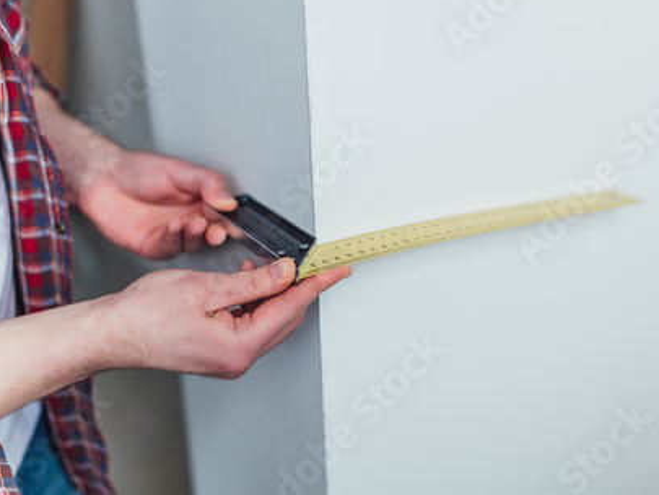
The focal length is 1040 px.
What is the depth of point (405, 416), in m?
0.841
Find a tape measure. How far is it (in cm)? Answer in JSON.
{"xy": [394, 240], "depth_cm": 78.1}
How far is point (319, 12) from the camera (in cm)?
71.1
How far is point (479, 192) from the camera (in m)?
0.825
